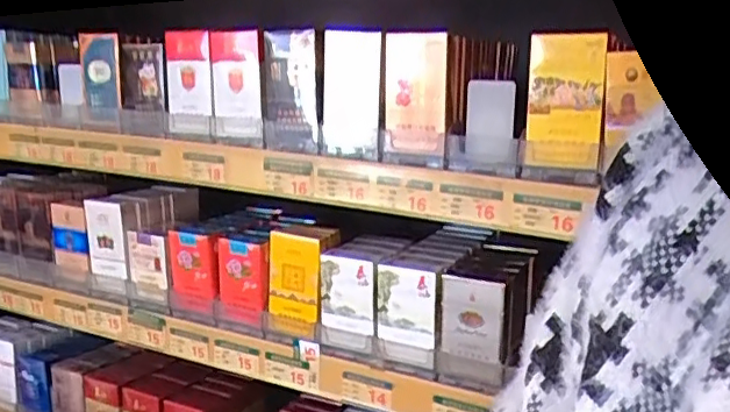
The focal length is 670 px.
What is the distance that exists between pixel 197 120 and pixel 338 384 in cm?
28.9

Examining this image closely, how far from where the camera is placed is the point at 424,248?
66.0 centimetres

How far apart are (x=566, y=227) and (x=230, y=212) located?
40.4 centimetres

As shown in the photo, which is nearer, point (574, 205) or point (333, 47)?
point (574, 205)

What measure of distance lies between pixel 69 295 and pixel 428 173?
1.576ft

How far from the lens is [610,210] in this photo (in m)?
0.256

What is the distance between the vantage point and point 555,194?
0.508m

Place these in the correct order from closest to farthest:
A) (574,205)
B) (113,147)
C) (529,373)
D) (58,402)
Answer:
(529,373) → (574,205) → (113,147) → (58,402)

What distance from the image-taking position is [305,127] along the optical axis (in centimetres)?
61.4

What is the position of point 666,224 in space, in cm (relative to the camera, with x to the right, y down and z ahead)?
(10.2, 0.6, 22.7)

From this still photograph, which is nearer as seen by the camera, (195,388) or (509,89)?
(509,89)

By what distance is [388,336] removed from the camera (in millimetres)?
601

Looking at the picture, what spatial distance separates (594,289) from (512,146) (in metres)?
0.304

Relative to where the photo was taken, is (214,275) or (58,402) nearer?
(214,275)

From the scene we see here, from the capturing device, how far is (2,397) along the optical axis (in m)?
0.875

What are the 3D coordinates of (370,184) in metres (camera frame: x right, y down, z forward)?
(0.005, -0.019, 0.578)

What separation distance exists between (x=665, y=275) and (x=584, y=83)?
305 mm

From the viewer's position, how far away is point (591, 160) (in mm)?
502

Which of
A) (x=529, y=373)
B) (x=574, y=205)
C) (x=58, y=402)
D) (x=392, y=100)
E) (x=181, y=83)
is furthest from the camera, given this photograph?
(x=58, y=402)

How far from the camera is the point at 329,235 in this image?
25.42 inches

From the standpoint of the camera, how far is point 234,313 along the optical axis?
680mm

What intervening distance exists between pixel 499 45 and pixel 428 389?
33.4 cm

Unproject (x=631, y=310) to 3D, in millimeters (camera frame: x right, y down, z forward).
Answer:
(89, 35, 223)
